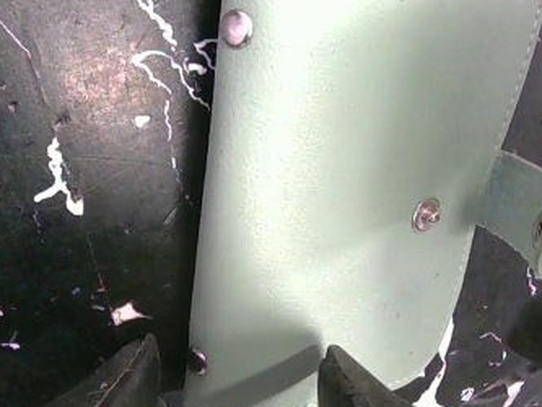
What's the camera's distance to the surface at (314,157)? Close to 131 mm.
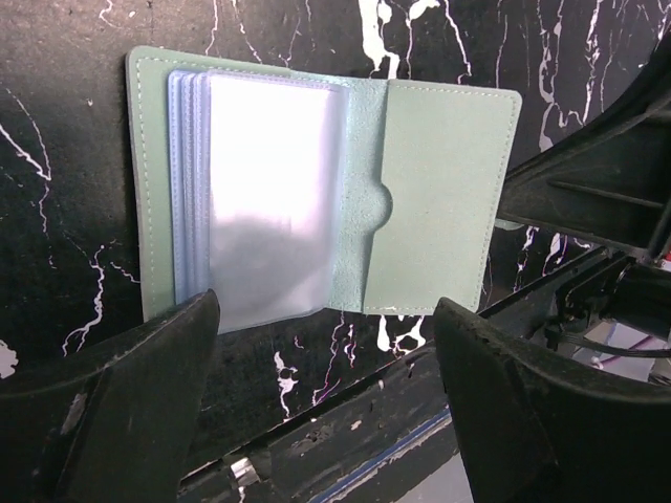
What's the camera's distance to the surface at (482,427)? Close to 101 mm.
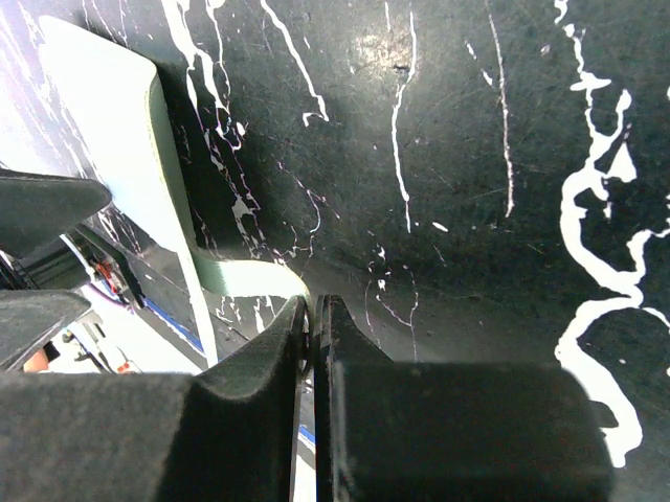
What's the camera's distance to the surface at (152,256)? Close to 307 mm.
